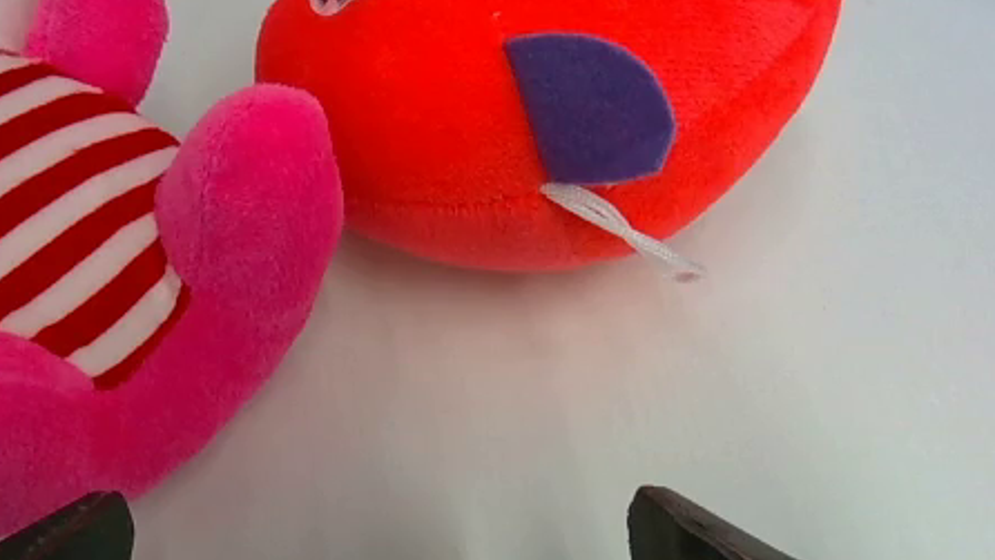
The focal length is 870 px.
Q1. What is the distance that the fingertips are from the striped doll near (3, 233) in meters? No need to be exact.
A1. 0.09 m

Q2. How far does the arm still need to advance before the fingertips are even with the red fish near (561, 43) in meters? No need to be exact.
A2. 0.07 m

Q3. how far left or right do the fingers have to go to be in line with the red fish near (561, 43)
(in meters) No need to be exact.
A3. right: 0.03 m

